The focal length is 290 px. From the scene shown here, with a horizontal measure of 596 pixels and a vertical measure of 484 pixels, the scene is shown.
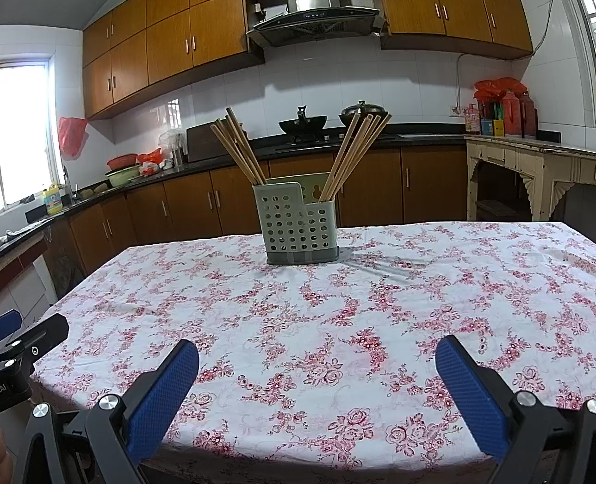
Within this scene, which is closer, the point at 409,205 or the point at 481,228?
the point at 481,228

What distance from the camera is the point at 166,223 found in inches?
73.28

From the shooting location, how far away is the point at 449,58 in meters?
1.629

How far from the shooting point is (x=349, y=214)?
1.661m

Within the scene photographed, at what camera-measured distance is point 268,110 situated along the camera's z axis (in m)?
2.025

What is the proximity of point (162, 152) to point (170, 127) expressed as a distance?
8.93 inches

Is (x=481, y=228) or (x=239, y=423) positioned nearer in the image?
(x=239, y=423)

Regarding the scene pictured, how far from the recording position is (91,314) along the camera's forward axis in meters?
0.411

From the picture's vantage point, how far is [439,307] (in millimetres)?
320

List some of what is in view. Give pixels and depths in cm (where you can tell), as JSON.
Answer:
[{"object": "floral cloth", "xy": [365, 328], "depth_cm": 31.1}, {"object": "pale green perforated utensil holder", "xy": [299, 224], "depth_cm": 46.8}, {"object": "worn cream side table", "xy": [559, 166]}]

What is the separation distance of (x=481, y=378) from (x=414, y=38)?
2.071 m

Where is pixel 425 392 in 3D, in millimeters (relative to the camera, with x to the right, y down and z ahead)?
(113, 134, 211)

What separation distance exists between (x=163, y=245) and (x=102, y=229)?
4.277ft

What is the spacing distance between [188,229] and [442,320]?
181.8 centimetres

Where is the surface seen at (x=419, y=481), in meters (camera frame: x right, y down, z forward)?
(0.091, 0.185, 0.147)

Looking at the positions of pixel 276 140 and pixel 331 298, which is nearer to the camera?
pixel 331 298

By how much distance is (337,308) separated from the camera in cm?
35.6

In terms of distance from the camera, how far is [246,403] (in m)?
0.232
